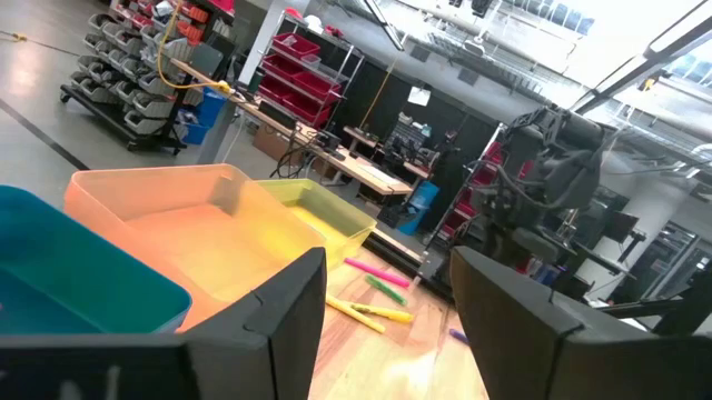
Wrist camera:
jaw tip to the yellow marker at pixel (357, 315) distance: 41.4 centimeters
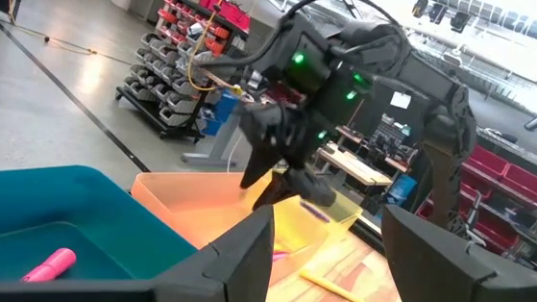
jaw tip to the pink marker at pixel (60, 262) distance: 27.5 centimeters
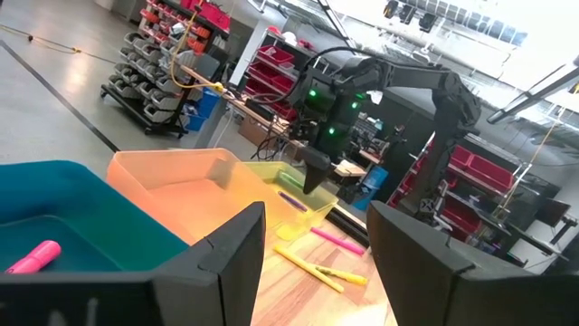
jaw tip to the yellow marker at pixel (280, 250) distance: 41.5 centimeters
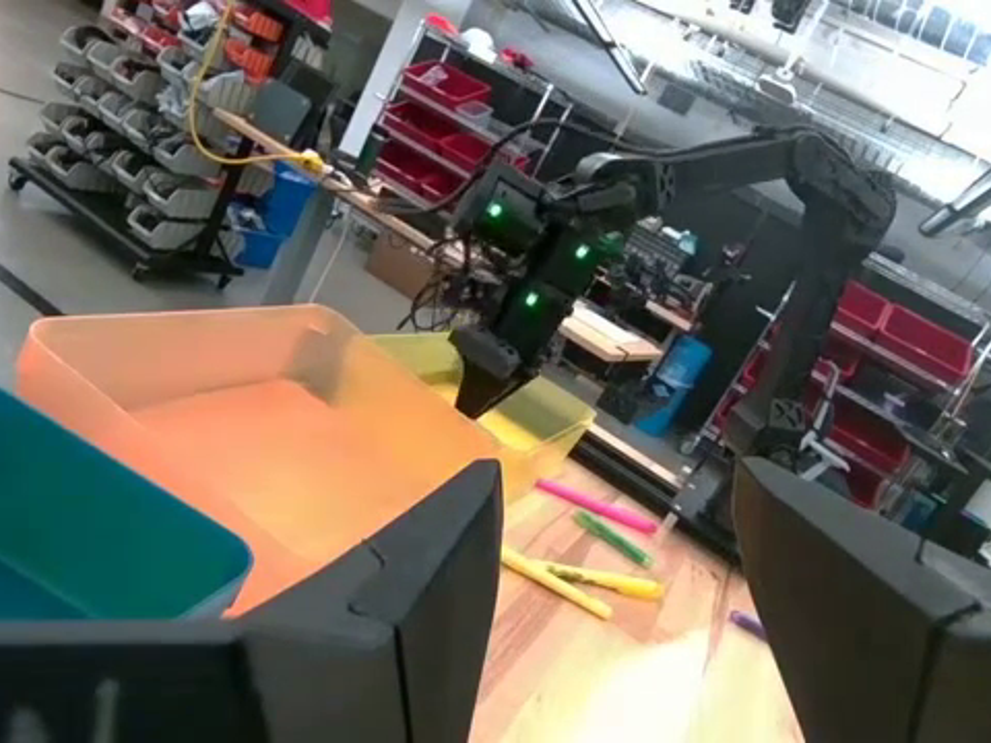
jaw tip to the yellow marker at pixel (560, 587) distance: 41.3 centimeters
